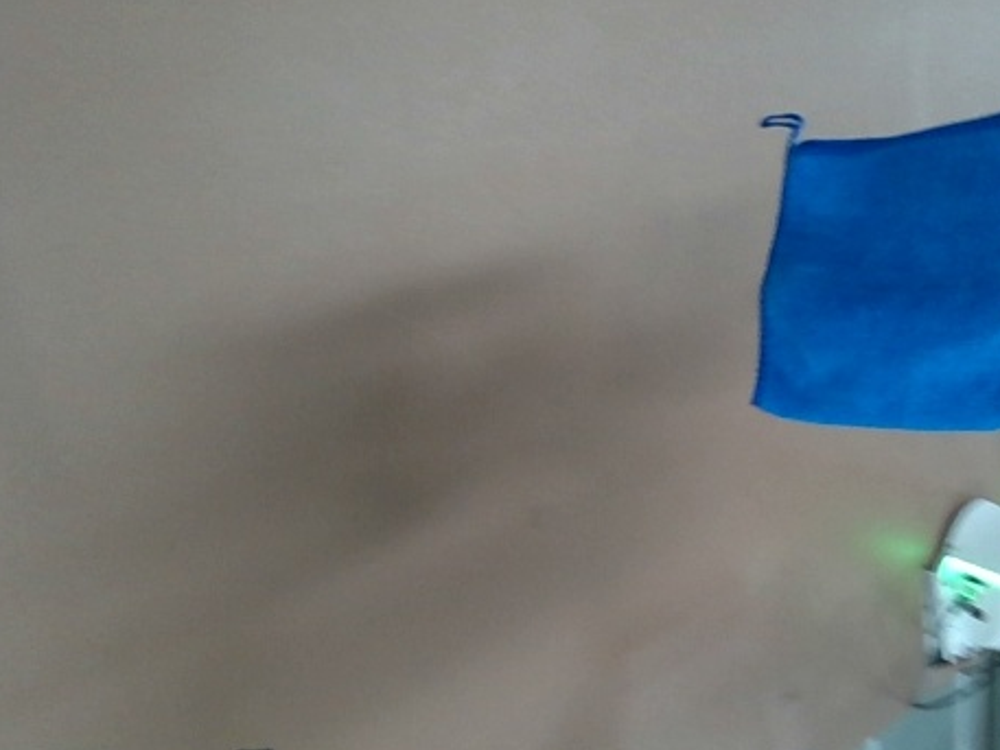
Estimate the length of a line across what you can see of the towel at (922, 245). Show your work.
Real size ≈ 13.3 cm
Edges: (922, 132), (922, 429)
Size in the image = 429 - 132 = 297 px
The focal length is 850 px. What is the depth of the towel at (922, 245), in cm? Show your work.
Depth = focal length · real size / size in the image = 850 · 13.3 / 297 = 38.1 cm
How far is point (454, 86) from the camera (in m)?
0.610
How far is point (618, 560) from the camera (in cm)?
79.1
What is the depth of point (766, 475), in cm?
89.3
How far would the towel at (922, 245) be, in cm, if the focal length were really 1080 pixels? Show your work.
Depth = focal length · real size / size in the image = 1080 · 13.3 / 297 = 48.4 cm
